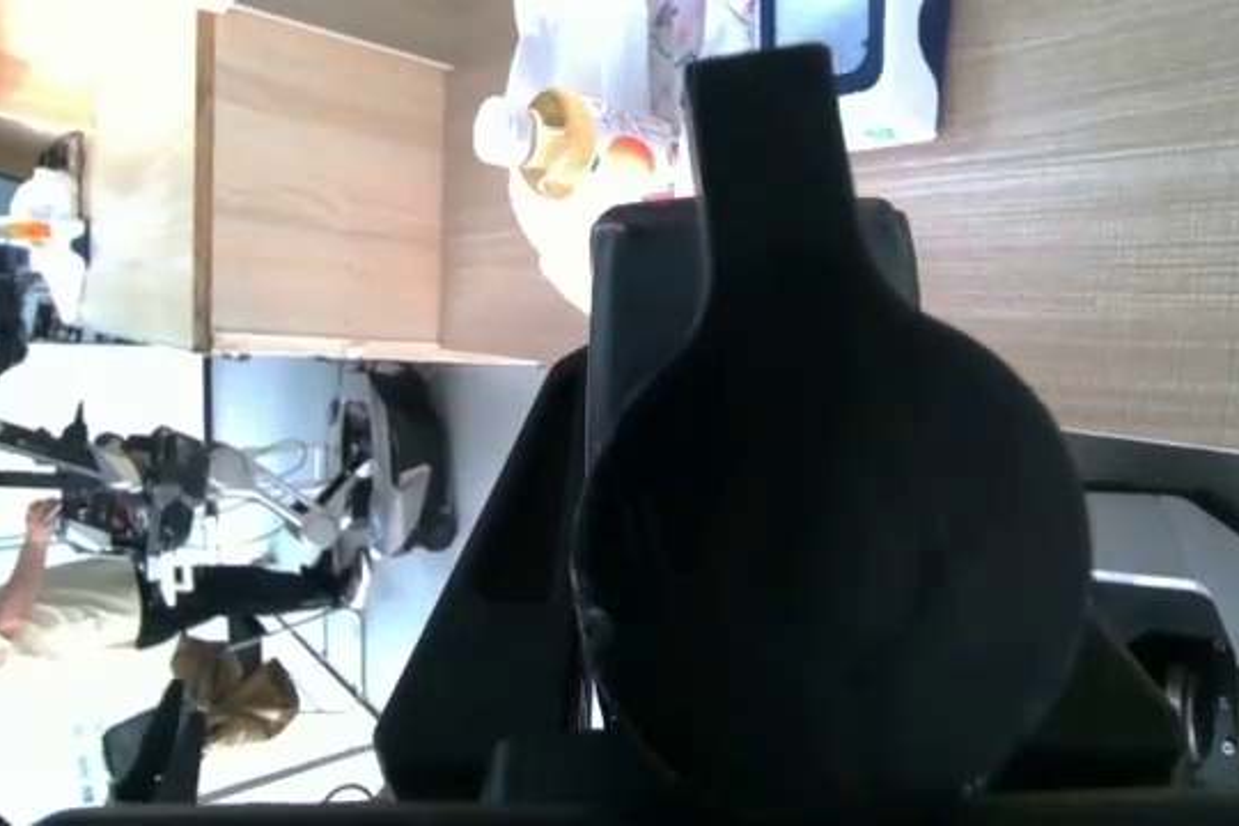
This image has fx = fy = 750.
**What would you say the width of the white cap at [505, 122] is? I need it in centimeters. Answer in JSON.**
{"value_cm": 3.7}

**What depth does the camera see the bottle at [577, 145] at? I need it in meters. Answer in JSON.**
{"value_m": 0.475}

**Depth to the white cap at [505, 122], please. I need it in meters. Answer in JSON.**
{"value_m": 0.457}

